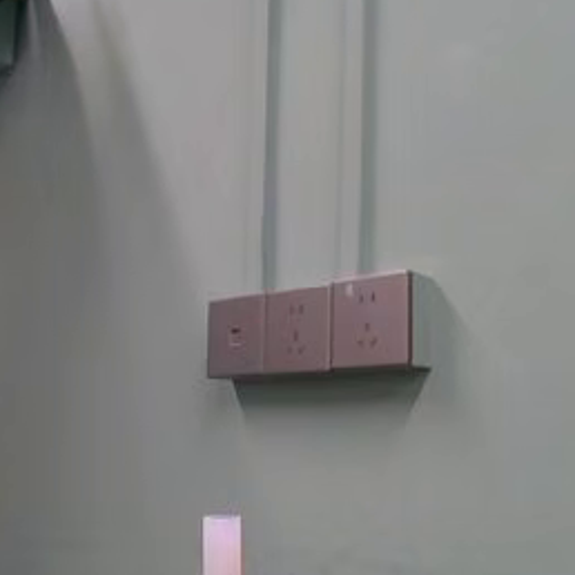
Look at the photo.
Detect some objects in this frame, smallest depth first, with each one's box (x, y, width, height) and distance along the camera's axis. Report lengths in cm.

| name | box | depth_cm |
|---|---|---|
| wall power outlet | [330, 272, 100, 100] | 80.4 |
| wall power outlet | [261, 285, 69, 89] | 87.7 |

